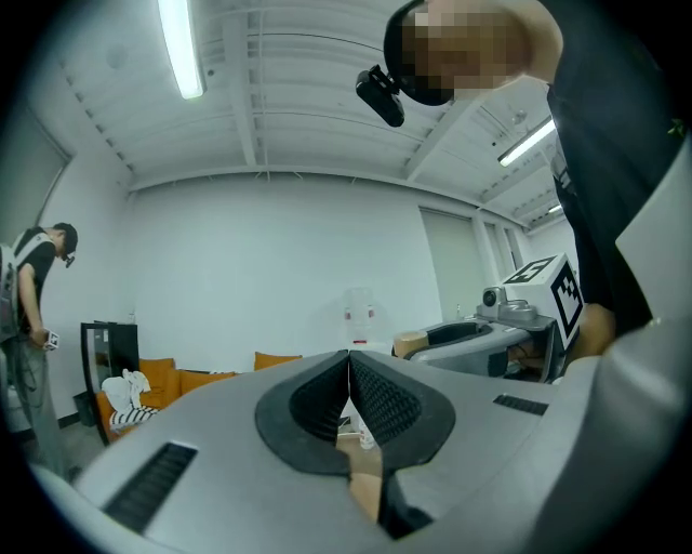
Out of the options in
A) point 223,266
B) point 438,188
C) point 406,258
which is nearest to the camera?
point 223,266

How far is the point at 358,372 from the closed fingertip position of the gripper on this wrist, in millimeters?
17

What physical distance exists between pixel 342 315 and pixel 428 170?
2.408 metres

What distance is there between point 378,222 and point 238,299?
1805mm

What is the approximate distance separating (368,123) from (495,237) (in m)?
3.853

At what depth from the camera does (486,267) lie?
267.0cm

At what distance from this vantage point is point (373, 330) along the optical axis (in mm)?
1380

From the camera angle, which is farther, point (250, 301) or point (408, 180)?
point (408, 180)

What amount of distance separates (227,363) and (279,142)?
7.793 ft

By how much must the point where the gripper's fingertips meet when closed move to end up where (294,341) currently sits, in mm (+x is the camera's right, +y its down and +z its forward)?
(-498, 561, 1344)

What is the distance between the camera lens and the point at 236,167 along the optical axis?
57.71 inches

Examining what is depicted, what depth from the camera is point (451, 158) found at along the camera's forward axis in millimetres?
1808

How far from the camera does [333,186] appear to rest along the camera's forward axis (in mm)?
1953

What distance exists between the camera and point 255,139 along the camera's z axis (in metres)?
1.333

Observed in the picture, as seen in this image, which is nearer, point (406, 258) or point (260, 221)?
point (260, 221)

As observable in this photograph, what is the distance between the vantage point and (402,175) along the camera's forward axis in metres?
2.056

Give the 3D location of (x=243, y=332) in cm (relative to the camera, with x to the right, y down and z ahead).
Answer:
(-96.3, 52.8, 135.0)

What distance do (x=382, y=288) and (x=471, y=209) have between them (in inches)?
108.53

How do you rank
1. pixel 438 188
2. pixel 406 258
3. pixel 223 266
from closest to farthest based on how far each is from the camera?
1. pixel 223 266
2. pixel 406 258
3. pixel 438 188

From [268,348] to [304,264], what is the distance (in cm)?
89.3

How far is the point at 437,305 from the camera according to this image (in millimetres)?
1956

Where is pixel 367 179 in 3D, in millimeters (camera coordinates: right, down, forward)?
(292, -1390, 2129)

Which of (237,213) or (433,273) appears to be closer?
(237,213)

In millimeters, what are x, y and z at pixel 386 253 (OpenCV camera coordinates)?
(477, -273, 1918)

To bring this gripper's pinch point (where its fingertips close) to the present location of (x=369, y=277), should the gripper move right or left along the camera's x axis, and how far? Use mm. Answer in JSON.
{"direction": "right", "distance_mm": 241}

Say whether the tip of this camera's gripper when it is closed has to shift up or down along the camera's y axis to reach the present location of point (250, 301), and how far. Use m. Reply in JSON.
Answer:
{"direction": "down", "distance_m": 0.184}

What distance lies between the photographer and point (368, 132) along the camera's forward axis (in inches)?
58.89
